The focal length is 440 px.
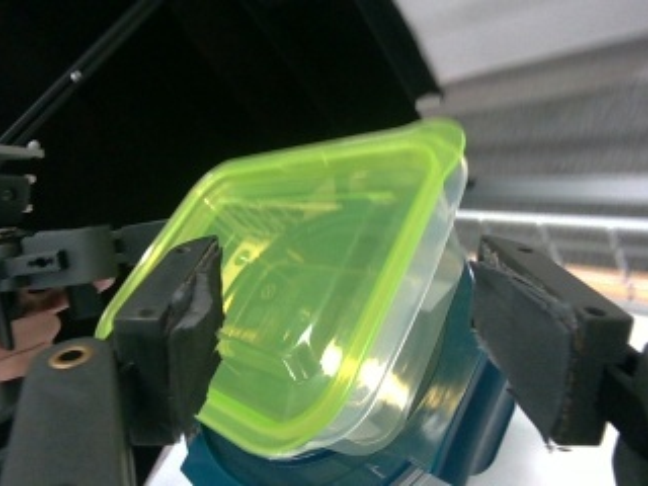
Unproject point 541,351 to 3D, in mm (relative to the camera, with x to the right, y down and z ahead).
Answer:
(40, 20, 81)

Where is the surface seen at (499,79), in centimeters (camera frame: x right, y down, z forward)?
(56.4, -52.6, 142.9)

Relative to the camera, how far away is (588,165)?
104.0 cm

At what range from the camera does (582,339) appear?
0.072 m

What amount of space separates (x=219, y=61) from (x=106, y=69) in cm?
25.1

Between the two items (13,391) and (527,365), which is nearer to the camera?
(527,365)

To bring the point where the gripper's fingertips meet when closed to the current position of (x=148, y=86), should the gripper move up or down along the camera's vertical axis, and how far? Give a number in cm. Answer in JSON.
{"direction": "up", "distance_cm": 36.2}

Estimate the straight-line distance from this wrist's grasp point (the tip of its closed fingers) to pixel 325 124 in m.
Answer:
1.146

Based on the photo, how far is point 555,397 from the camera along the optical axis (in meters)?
0.077

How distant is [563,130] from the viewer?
1.150 metres

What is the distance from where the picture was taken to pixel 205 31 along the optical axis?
0.993 metres

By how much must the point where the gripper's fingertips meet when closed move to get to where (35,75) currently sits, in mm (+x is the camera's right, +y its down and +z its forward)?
(-595, -348, 762)

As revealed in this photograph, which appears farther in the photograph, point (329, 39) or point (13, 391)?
point (329, 39)

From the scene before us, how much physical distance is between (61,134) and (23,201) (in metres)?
0.798

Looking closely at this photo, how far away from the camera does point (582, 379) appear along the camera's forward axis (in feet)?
0.243

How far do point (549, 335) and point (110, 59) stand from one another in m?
1.063

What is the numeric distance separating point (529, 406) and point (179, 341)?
6.7 centimetres

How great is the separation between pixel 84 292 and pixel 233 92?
91.9 cm

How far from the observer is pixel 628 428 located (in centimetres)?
7.0

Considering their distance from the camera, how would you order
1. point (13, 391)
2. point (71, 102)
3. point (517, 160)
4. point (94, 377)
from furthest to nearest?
1. point (517, 160)
2. point (71, 102)
3. point (13, 391)
4. point (94, 377)

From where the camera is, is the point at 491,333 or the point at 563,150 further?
the point at 563,150

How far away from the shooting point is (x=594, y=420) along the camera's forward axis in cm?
7.6

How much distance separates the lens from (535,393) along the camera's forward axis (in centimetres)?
8.3

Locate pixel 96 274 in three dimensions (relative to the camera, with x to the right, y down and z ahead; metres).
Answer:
(-0.098, 0.013, 0.186)

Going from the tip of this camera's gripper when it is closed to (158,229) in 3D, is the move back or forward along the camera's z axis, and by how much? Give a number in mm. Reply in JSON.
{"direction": "forward", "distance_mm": 140}

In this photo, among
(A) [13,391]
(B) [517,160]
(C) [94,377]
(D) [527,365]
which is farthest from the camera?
(B) [517,160]

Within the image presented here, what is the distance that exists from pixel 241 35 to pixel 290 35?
0.416 feet
